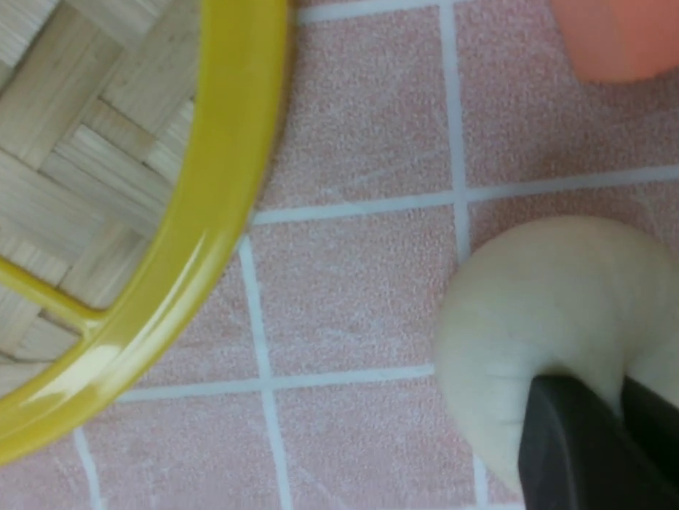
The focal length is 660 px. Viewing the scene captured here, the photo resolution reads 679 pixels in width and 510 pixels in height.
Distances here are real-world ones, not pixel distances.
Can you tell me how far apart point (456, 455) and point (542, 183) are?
0.219 ft

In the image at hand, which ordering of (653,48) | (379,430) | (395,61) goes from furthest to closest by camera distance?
(379,430)
(395,61)
(653,48)

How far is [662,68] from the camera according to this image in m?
0.10

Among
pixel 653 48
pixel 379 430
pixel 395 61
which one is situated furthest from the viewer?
pixel 379 430

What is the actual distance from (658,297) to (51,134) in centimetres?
11.1

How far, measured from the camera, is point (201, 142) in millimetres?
122

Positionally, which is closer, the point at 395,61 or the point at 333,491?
the point at 395,61

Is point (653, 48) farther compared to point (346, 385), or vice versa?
point (346, 385)

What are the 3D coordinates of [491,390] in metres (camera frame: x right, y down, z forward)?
(0.027, 0.024, 0.117)

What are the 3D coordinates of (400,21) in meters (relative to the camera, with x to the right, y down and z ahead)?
(0.012, -0.046, 0.131)

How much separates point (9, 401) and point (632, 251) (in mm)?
128

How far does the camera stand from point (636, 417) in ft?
0.33

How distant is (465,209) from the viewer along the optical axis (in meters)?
0.14

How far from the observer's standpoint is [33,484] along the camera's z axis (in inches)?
6.48

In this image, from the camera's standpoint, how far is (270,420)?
156mm

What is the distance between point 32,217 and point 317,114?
5.9cm

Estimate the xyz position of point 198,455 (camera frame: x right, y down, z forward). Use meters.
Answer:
(-0.035, 0.049, 0.160)

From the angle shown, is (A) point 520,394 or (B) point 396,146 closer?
(A) point 520,394

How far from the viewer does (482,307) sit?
0.390 feet

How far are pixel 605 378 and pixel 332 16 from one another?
0.276 feet

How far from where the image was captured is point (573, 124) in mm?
135

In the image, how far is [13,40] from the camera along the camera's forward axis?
11.0 centimetres

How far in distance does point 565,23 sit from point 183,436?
0.12 metres
